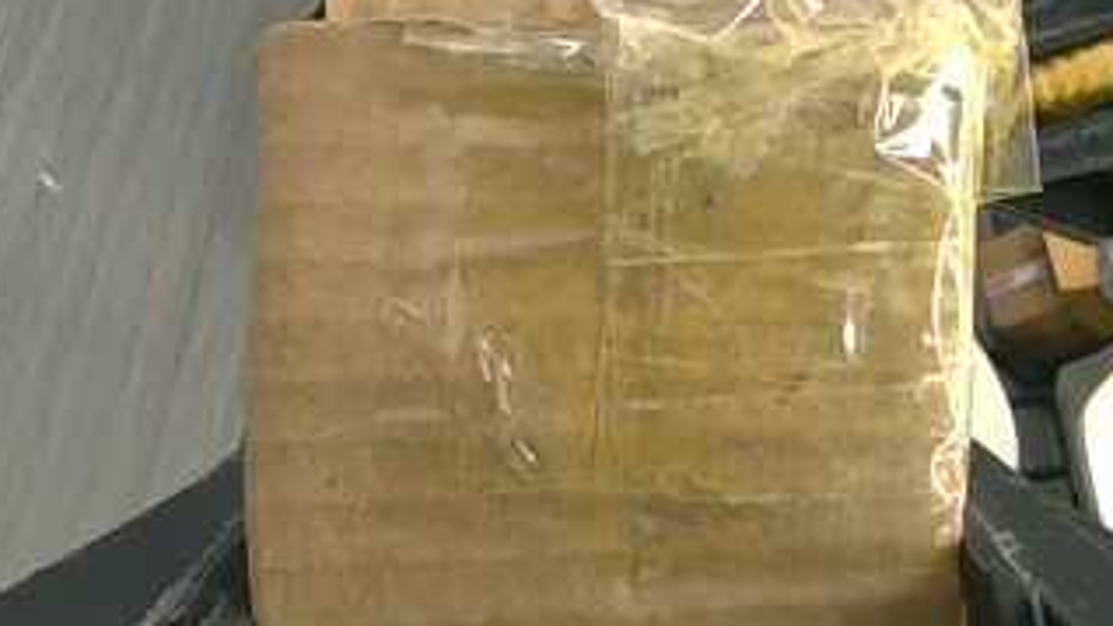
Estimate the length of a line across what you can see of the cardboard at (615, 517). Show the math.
Physical size ≈ 4.9 cm
Edges: (250, 517), (960, 517)
Apparent size = 960 − 250 = 710 px
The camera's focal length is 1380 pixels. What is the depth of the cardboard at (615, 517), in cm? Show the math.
Distance from the camera = focal length × physical size ÷ apparent size = 1380 × 4.9 ÷ 710 = 9.5 cm
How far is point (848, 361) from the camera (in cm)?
9.8
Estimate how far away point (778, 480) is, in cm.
9.7
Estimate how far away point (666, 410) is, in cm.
9.7
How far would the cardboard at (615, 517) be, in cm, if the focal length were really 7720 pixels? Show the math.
Distance from the camera = focal length × physical size ÷ apparent size = 7720 × 4.9 ÷ 710 = 53.3 cm
